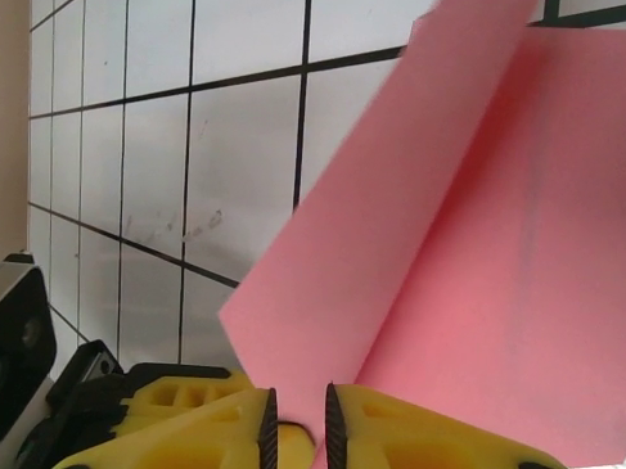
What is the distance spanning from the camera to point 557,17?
0.13 m

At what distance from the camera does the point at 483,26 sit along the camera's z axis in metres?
0.13

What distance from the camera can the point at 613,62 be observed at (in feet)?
0.40

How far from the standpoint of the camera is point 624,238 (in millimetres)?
123

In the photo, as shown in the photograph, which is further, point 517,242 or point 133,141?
point 133,141

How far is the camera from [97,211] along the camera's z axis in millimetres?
409

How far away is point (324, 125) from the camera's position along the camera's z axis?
200 millimetres

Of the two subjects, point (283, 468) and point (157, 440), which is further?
point (283, 468)

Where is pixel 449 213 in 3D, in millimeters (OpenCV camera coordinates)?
(42, -6, 159)

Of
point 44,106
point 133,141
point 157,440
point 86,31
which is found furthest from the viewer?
point 44,106

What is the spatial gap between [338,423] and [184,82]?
0.25m

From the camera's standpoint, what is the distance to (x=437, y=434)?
72 millimetres

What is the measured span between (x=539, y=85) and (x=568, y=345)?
69 millimetres

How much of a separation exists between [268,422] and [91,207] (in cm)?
38.2

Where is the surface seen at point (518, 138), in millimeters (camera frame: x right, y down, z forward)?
(57, -27, 142)

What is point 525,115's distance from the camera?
14.0 cm

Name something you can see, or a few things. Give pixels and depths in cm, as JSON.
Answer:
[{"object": "paper", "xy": [485, 246], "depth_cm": 15.0}]

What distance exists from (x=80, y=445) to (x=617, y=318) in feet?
0.56
